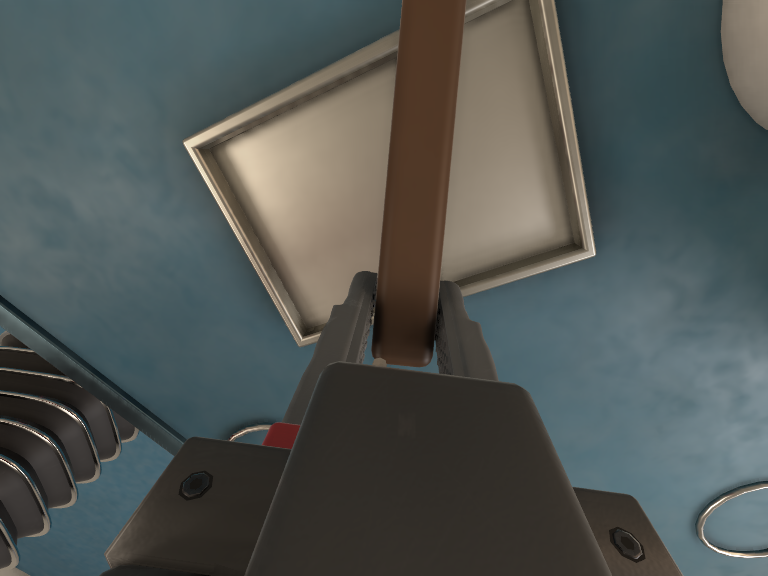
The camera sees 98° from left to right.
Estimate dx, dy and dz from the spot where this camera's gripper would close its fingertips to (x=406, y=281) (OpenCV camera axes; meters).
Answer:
(-0.002, -0.004, -0.034)

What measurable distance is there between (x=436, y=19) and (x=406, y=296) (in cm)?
10.9

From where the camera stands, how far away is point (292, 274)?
258mm

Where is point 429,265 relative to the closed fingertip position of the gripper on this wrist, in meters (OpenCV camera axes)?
(0.007, -0.011, -0.034)

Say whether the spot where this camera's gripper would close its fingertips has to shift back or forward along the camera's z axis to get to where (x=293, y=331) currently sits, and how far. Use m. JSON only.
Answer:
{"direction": "forward", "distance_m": 0.092}

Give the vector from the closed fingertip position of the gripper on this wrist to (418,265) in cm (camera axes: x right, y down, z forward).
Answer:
(0.3, -1.1, -3.4)

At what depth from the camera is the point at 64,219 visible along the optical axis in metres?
0.266

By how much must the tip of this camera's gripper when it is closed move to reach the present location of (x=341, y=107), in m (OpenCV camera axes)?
(-0.037, -0.114, 0.041)

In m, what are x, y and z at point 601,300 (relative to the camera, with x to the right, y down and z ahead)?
(0.166, 0.010, 0.257)

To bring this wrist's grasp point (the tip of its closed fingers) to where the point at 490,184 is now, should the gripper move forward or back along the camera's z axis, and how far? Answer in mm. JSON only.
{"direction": "forward", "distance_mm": 52}

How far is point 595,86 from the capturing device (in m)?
0.203

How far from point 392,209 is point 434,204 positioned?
0.017 m

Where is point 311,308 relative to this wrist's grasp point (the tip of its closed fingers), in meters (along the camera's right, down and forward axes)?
(-0.069, 0.015, 0.101)

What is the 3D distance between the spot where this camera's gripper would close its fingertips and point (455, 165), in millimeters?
101

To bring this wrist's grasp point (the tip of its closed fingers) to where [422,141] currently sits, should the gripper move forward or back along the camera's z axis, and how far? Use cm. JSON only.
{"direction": "back", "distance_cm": 3.5}

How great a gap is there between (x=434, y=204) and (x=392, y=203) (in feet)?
0.055

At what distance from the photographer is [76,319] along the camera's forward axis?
0.304 metres

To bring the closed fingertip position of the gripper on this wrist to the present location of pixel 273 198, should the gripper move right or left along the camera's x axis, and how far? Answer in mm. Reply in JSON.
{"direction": "left", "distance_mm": 88}

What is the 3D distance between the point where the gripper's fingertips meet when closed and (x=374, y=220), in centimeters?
8.6

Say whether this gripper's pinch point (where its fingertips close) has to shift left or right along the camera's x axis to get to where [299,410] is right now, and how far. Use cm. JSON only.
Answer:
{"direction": "left", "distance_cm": 3.1}
